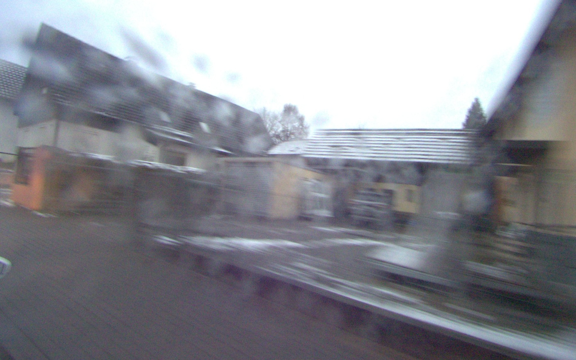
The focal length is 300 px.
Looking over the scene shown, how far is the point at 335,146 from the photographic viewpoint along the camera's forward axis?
19.9 meters

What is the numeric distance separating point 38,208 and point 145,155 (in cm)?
1162

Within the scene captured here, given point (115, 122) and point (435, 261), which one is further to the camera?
point (115, 122)

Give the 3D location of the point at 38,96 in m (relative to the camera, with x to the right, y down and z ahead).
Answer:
(-15.06, -5.31, 17.78)

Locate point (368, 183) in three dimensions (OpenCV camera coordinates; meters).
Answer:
(5.15, -0.29, 19.23)

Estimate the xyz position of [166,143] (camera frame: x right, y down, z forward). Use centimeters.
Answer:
(-758, -263, 1827)

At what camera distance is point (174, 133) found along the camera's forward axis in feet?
68.5

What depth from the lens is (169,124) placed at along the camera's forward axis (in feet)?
69.1

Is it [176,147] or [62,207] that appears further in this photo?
[176,147]

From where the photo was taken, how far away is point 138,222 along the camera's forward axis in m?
5.37

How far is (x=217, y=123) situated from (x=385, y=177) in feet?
49.5

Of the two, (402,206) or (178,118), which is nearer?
(402,206)

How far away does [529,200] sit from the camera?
9062 mm

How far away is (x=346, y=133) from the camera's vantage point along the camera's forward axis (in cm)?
2072

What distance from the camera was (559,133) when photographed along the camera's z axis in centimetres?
718

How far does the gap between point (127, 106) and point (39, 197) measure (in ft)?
43.9

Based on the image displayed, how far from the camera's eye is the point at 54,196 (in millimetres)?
7961

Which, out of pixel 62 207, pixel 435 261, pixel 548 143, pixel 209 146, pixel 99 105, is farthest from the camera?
pixel 209 146

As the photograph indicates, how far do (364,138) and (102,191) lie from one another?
15472 mm

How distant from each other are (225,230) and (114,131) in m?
14.4

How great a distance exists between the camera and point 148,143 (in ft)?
60.8

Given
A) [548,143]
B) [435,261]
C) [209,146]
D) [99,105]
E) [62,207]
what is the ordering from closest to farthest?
[435,261], [548,143], [62,207], [99,105], [209,146]

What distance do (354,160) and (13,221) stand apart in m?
15.7
